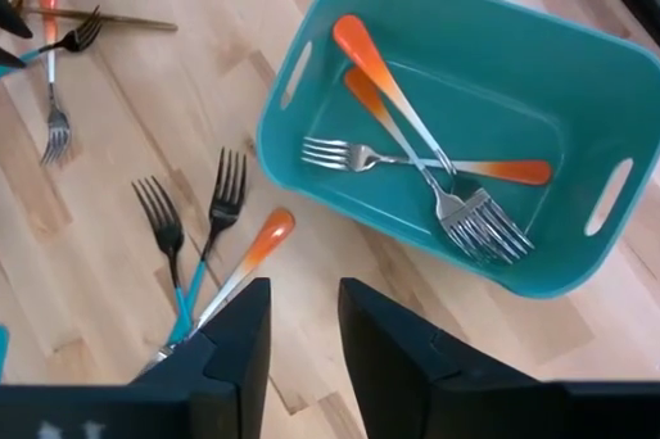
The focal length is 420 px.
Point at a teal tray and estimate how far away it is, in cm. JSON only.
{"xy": [565, 104], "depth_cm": 27.3}
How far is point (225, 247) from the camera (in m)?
0.34
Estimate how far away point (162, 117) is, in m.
0.36
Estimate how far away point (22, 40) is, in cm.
39.3
